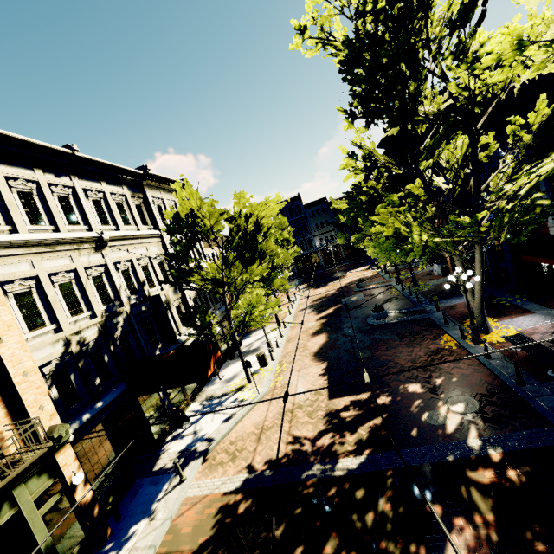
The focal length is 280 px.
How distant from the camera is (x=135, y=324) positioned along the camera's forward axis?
13812mm

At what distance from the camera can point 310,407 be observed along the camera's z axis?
1246 centimetres

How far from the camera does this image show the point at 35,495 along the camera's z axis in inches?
303

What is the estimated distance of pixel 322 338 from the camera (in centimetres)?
1958

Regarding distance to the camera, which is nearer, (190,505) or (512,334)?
(190,505)

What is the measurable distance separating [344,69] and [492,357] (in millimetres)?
13194

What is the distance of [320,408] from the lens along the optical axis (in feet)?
39.9

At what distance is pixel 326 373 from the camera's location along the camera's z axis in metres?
14.8

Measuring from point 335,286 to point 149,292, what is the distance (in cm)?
2335

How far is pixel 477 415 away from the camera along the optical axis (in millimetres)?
9078

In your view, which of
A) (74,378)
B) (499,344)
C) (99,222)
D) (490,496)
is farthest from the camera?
(99,222)

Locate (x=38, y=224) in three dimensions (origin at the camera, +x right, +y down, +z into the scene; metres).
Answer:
(-9.32, -2.05, 10.82)

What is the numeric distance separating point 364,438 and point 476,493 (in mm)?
3417

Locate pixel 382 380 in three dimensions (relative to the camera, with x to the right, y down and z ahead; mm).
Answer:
(4794, 4715, 12625)

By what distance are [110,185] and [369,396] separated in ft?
55.2

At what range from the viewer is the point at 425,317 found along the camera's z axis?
17109 mm

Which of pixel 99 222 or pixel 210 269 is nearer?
pixel 99 222

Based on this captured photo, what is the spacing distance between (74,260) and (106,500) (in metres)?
9.03

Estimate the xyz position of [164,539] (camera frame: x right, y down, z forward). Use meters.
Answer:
(-3.46, 8.05, 8.48)

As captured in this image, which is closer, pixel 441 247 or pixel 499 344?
pixel 441 247

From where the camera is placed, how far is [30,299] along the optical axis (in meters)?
9.75

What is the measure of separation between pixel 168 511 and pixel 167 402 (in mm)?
5653

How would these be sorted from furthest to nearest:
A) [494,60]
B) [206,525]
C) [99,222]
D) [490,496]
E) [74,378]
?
[99,222] → [74,378] → [206,525] → [490,496] → [494,60]
